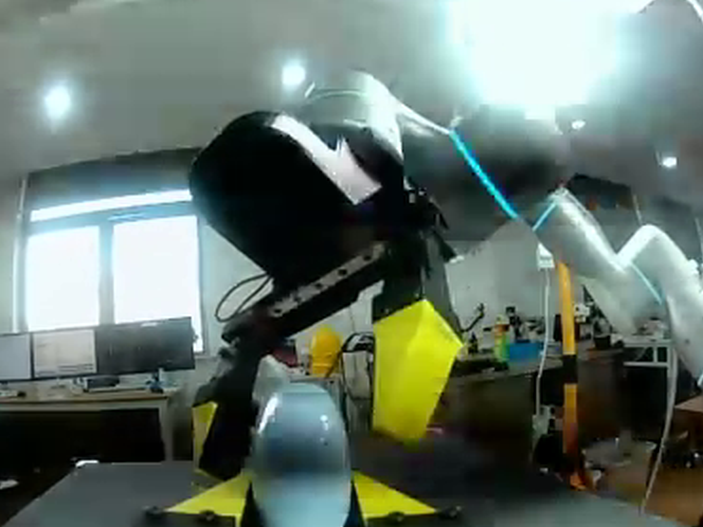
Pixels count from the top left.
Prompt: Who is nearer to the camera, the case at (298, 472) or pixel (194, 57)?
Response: The case at (298, 472).

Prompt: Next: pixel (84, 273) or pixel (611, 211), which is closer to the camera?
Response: Pixel (84, 273).

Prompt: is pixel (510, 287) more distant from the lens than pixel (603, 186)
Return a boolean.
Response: False

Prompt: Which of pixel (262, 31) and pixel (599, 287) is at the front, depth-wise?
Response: Pixel (599, 287).

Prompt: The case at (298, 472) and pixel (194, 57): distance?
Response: About 7.8 ft.

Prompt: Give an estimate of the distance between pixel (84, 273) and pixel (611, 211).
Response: About 16.8 ft.

